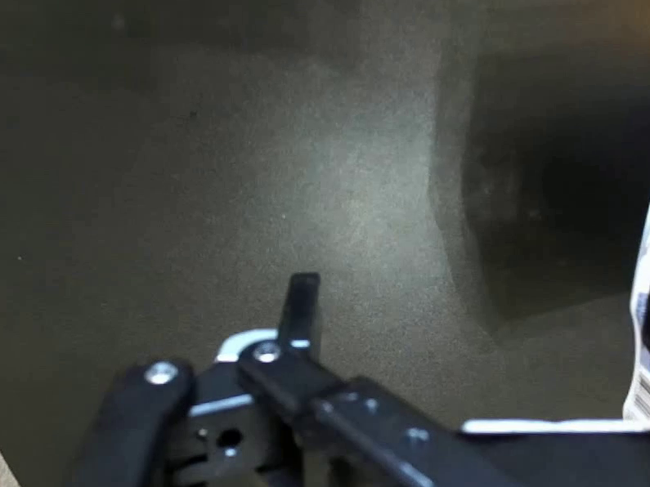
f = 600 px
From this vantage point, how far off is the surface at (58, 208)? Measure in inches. Estimated at 12.2 in.
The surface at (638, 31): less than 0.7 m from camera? yes
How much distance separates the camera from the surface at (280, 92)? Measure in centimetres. 30.6 cm, roughly.
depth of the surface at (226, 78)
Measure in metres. Somewhere near 0.301 m.
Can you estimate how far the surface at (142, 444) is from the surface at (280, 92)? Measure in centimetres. Around 23.9 cm.
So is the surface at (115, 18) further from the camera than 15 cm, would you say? yes
